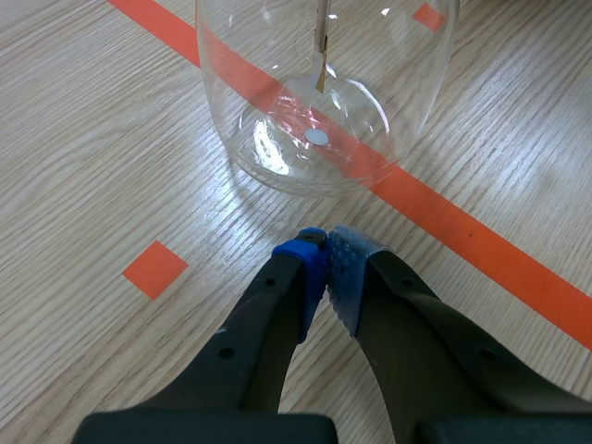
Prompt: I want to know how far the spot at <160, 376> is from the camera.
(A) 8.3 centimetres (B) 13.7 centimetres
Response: (B) 13.7 centimetres

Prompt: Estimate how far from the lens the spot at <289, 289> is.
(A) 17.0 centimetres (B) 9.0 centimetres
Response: (B) 9.0 centimetres

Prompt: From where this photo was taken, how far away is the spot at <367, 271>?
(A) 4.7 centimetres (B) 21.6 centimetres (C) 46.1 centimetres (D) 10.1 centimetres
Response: (D) 10.1 centimetres

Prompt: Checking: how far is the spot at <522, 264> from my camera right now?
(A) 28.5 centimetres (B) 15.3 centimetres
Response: (B) 15.3 centimetres

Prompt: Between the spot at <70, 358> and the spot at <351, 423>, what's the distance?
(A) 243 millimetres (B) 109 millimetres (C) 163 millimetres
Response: (B) 109 millimetres

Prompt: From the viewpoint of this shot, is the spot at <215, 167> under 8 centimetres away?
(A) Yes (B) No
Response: (B) No

